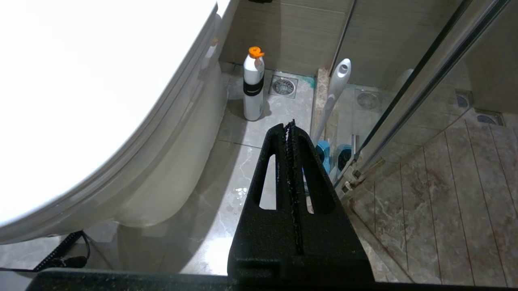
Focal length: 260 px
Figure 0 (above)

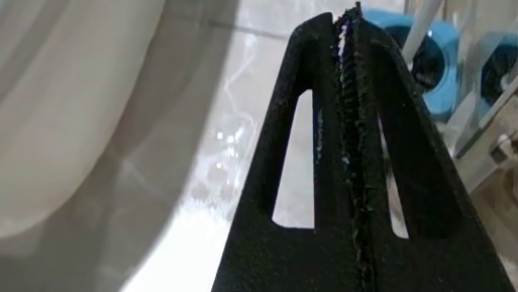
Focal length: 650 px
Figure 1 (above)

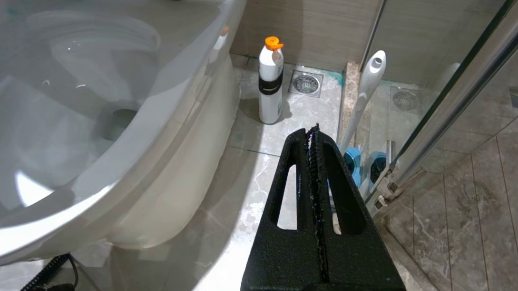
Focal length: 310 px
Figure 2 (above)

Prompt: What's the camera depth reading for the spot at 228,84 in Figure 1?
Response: 78.7 cm

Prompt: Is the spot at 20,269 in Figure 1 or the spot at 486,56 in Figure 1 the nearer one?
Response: the spot at 486,56 in Figure 1

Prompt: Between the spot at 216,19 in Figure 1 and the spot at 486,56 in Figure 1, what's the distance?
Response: 39.2 cm

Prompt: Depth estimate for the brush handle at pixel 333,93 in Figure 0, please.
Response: 46.0 cm

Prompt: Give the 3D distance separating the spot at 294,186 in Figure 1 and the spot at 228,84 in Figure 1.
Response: 14.5 cm

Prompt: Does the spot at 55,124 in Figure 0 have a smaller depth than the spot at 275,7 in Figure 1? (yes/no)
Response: yes

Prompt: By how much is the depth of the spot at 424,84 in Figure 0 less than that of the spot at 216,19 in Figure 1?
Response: 54.0 cm

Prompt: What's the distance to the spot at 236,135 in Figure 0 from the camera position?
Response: 87.2 cm

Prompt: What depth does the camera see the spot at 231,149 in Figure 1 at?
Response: 76.0 cm

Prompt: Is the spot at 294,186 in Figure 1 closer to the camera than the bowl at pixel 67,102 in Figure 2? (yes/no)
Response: no

